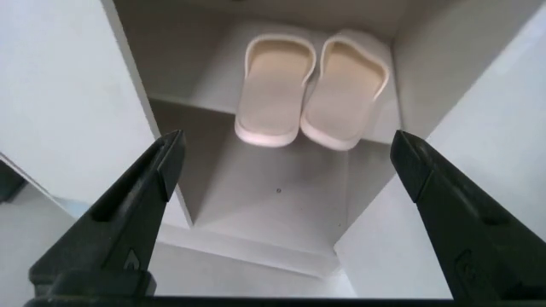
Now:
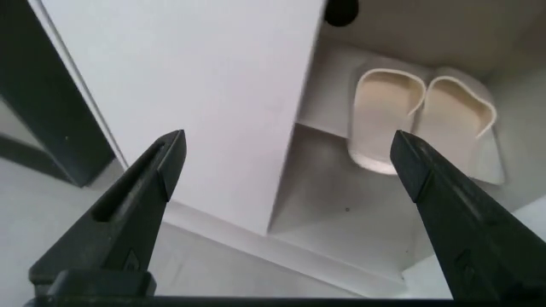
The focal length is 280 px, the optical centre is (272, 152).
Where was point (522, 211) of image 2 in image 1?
hidden
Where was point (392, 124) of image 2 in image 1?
[286, 95]
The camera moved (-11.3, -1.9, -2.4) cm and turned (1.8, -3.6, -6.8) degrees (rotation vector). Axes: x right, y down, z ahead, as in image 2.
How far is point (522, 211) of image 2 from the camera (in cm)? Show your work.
Match in image 1: hidden, so can't triangulate
Estimated depth ≈ 31.0 cm
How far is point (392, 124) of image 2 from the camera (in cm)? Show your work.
Match in image 1: (286, 95)
Lens distortion: small
Corrected for the turn = (286, 95) rotated by (-1.8, 3.6, 6.8) degrees = (310, 107)
Shift in x = 310 − 392 = -82 px
Pixels from centre = 310 − 272 = 38 px
Depth = (focal length × move right − pixels from centre × move ahead) ÷ shift = (280 × (-11.3) − 38 × (-2.4)) ÷ (-82) = (-3164 − (-91.2)) ÷ (-82) = -3072.8 ÷ (-82) = 37.5 cm
